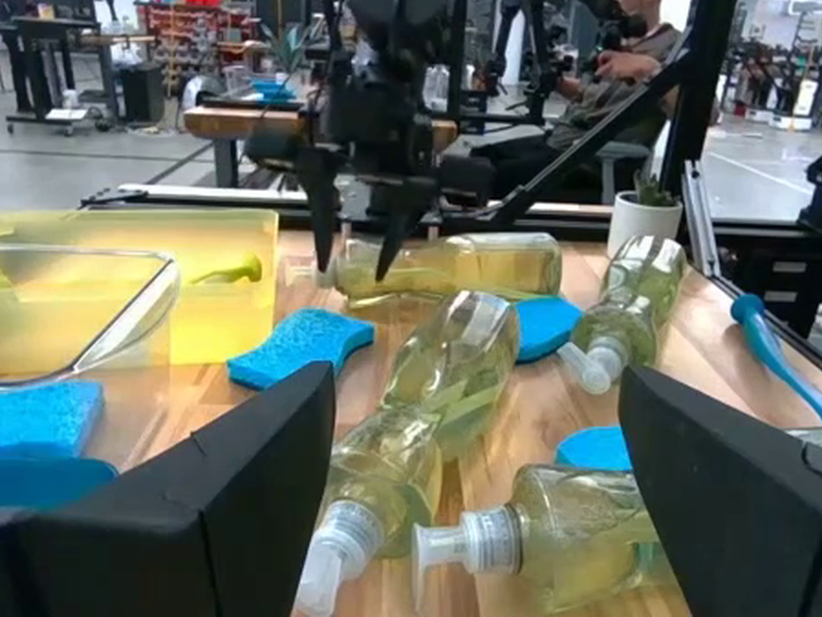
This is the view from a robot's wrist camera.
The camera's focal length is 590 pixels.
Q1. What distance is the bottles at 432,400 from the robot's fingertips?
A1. I estimate 26.4 cm.

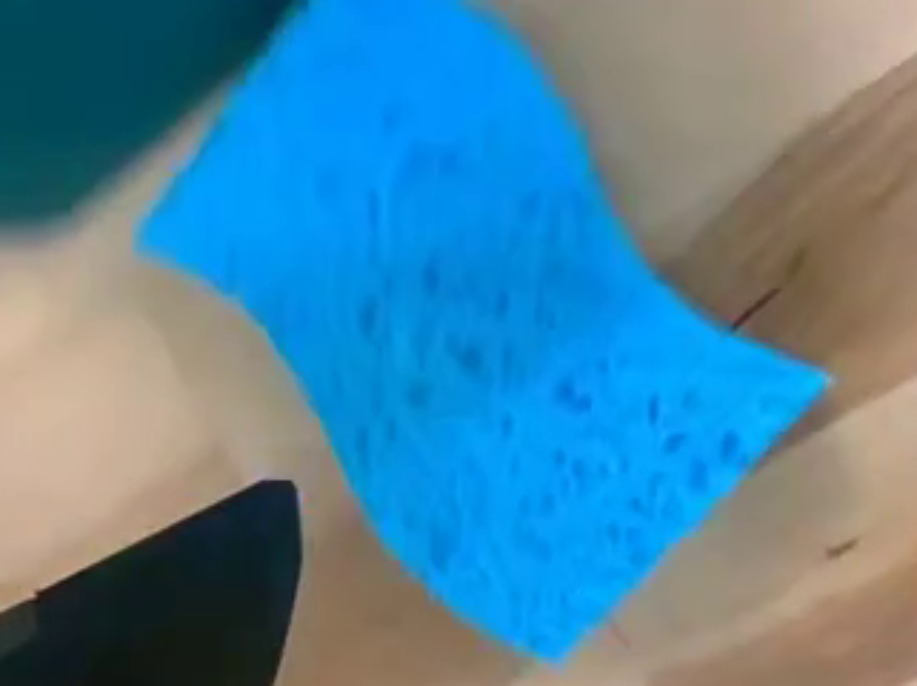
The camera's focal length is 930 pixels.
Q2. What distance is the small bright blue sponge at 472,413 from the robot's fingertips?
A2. I estimate 5.0 cm.

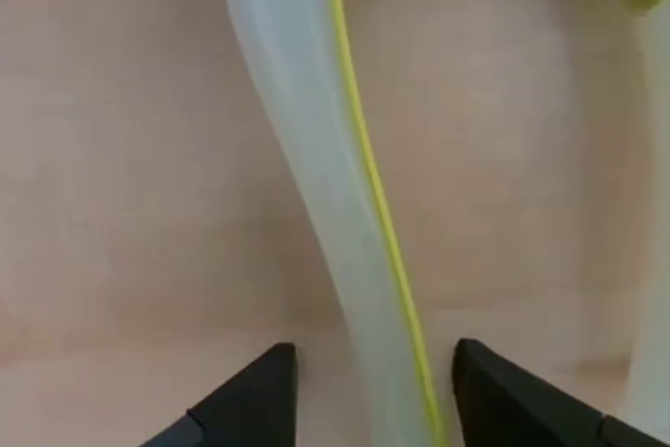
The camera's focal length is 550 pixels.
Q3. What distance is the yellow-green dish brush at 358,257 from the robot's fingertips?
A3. I estimate 2.5 cm.

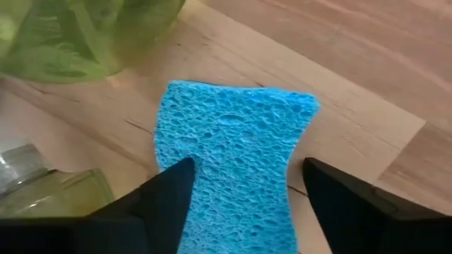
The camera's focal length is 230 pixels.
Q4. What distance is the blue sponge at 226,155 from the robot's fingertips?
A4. I estimate 1.3 cm.

